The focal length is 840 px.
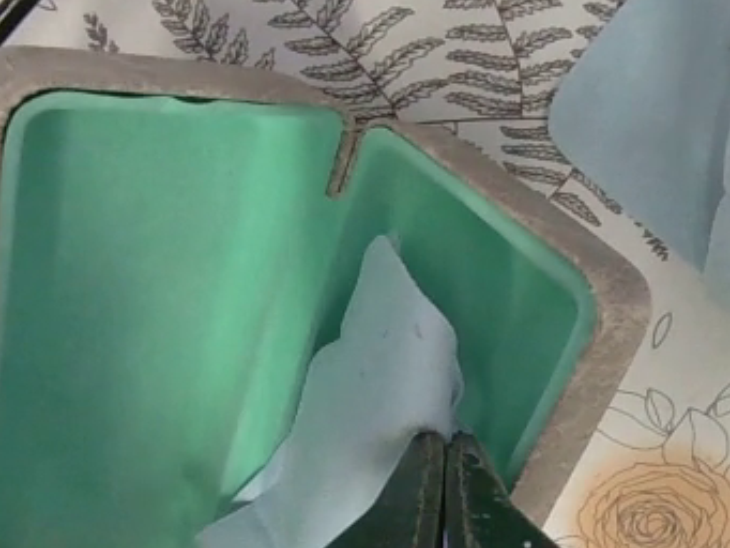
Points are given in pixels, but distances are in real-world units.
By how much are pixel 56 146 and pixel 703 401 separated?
142 millimetres

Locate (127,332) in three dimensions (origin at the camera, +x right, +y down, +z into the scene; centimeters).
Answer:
(-4.3, 1.1, 15.8)

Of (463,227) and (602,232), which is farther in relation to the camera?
(602,232)

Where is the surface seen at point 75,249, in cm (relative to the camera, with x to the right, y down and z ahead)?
(-4.8, -0.4, 14.7)

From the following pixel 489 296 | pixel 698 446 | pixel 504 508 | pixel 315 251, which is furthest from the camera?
pixel 698 446

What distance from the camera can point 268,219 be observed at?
157 mm

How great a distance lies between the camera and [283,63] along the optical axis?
6.81 inches

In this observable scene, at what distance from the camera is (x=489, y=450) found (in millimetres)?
139

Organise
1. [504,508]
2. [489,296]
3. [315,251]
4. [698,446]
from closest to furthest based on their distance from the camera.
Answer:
[504,508]
[489,296]
[315,251]
[698,446]

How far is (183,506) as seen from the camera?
178mm

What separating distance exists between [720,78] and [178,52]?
106 mm

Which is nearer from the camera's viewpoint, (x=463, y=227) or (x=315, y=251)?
(x=463, y=227)

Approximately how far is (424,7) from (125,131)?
0.061 meters

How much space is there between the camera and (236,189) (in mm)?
151

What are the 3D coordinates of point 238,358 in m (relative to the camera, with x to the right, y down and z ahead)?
(-0.025, 0.017, 0.168)

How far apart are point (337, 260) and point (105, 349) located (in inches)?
1.79

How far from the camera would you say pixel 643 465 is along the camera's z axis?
19.4cm

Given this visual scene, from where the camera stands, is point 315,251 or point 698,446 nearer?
point 315,251

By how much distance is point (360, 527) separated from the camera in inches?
3.82

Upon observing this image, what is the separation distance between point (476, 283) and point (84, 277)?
6.8 cm

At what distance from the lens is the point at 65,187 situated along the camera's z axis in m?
0.141

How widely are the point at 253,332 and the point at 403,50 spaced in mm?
62

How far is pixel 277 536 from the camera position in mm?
167
